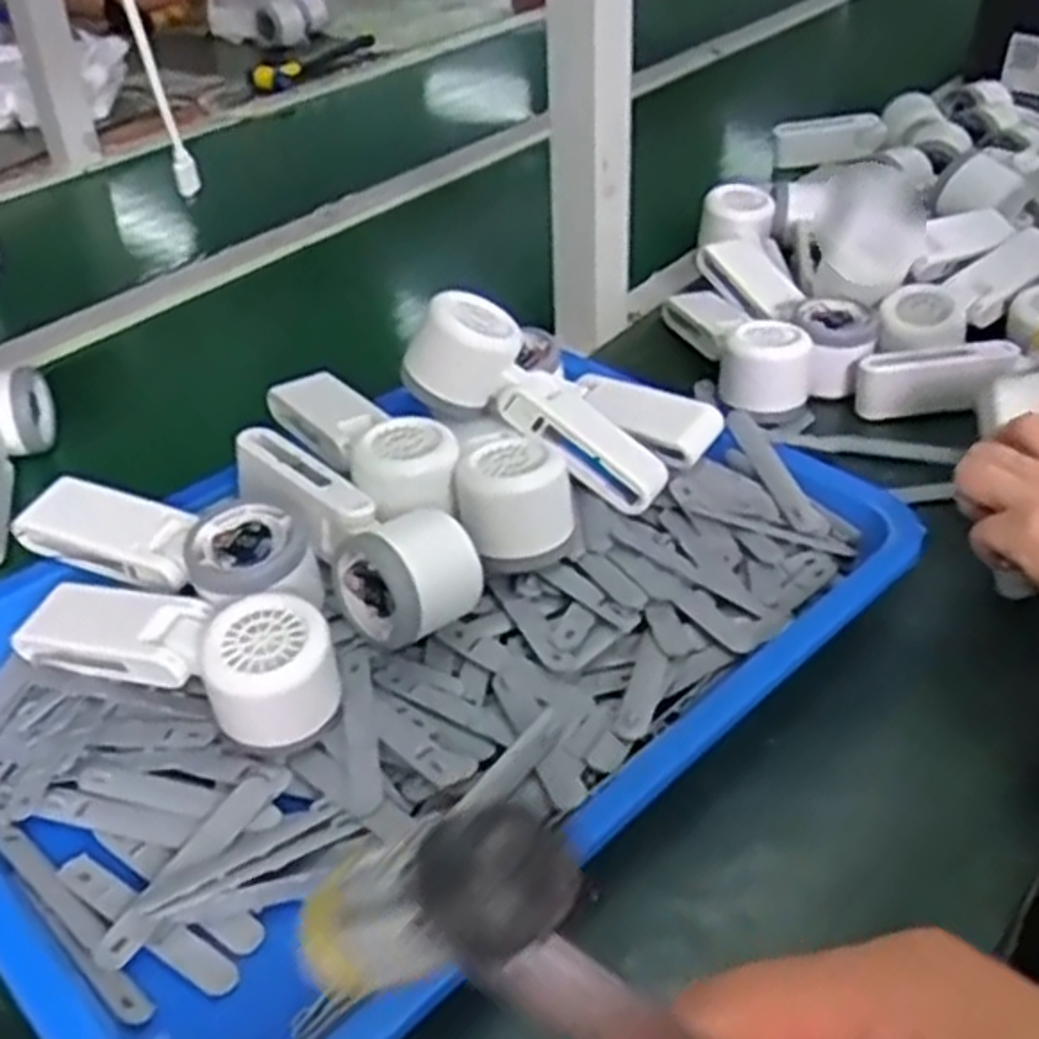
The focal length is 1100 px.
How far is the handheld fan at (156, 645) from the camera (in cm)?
51.3
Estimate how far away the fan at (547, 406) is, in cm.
62.9
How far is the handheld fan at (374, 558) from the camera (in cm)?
56.6
